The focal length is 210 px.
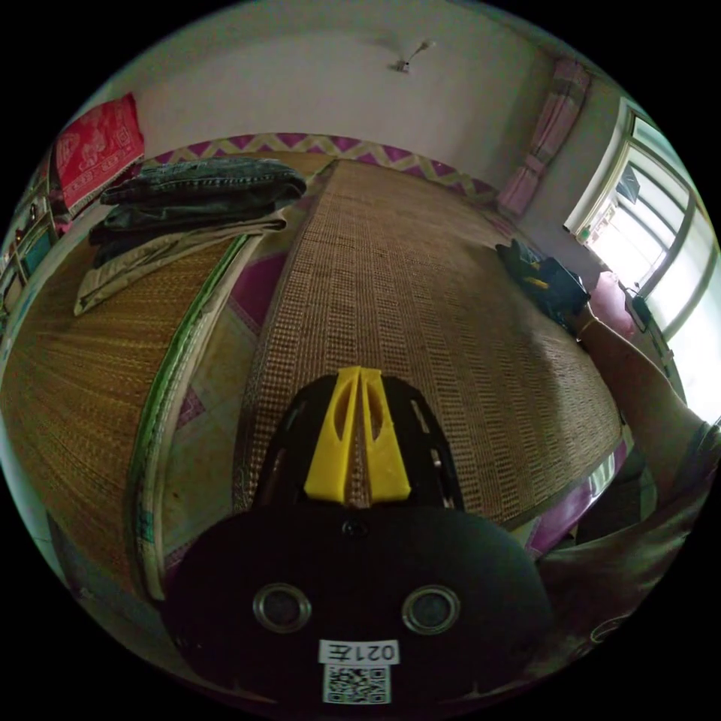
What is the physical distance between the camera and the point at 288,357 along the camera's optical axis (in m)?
0.236

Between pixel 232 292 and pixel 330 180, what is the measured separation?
774mm

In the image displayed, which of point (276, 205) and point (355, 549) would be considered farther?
point (276, 205)

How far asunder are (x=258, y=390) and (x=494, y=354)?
364 millimetres

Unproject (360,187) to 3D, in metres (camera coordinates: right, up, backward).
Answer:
(-0.014, 0.745, -0.696)

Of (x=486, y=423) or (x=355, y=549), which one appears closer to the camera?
(x=355, y=549)

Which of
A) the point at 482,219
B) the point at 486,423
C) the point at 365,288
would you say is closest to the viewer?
the point at 486,423

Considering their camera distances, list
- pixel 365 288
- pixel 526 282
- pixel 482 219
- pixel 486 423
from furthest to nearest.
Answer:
1. pixel 482 219
2. pixel 526 282
3. pixel 365 288
4. pixel 486 423

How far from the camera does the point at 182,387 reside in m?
0.189

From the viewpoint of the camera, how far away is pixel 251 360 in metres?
0.238

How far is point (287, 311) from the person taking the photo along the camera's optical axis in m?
0.269

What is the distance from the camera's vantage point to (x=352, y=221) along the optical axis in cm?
46.5

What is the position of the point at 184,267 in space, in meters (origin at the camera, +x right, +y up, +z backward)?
(-0.300, 0.166, -0.255)

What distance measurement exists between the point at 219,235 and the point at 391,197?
0.705 meters

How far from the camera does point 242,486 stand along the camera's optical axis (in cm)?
15.0

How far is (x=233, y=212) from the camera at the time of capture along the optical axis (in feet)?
0.881

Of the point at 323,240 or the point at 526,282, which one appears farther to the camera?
the point at 526,282

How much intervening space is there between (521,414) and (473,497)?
6.58 inches

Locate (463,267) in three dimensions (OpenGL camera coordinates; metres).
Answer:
(0.256, 0.256, -0.479)

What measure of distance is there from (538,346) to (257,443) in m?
0.560

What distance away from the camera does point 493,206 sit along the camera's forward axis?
58.89 inches

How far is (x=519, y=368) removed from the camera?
333mm

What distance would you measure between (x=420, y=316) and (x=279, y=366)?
0.228m
